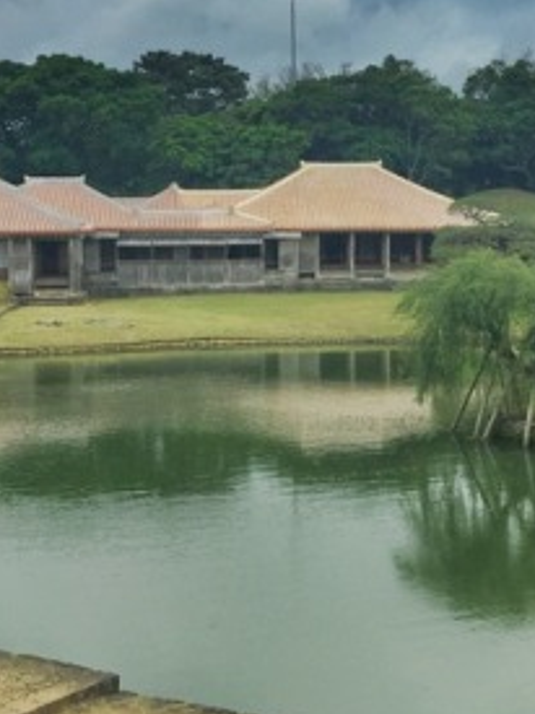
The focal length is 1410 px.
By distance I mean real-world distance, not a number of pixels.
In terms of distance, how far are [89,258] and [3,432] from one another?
23.1 metres

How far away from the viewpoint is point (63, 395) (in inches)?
1143

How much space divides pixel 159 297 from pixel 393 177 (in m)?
10.6

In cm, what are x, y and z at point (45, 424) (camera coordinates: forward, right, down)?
(2534, -396, 119)

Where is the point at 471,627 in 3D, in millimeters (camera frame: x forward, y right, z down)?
(13635, 1972, 2603)

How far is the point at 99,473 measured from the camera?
20772mm

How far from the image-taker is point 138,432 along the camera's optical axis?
24.3m

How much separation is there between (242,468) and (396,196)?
98.8 ft

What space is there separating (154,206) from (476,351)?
28.4m

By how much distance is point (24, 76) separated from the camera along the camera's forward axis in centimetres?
5920

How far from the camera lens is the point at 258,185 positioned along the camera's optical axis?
2391 inches

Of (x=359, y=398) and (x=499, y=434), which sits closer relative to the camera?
(x=499, y=434)

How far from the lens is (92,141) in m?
58.8

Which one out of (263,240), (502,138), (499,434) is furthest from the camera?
(502,138)

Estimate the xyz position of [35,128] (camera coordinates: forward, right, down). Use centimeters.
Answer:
(5990, -989, -975)

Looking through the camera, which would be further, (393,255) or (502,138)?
(502,138)

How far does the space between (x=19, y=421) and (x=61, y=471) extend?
4.93 m

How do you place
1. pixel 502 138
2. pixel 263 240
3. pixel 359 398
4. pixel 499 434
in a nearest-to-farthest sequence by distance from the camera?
pixel 499 434, pixel 359 398, pixel 263 240, pixel 502 138

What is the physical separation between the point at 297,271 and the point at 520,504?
29.6 metres

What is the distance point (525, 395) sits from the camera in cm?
2481

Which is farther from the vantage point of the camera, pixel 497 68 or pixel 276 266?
pixel 497 68

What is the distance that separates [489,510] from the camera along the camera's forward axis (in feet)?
62.1

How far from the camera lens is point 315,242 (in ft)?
160
